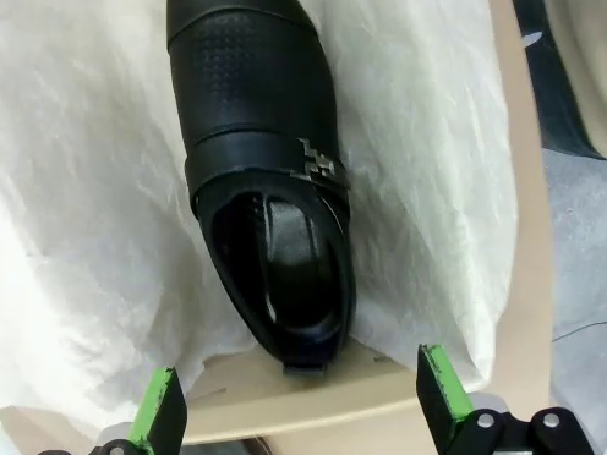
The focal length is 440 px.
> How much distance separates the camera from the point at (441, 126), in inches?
6.6 in
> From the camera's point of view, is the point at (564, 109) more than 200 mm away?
yes
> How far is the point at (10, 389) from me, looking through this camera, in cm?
30.5 cm
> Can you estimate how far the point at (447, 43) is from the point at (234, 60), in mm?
115 mm
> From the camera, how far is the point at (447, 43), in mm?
158 mm
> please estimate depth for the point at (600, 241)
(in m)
1.241 m
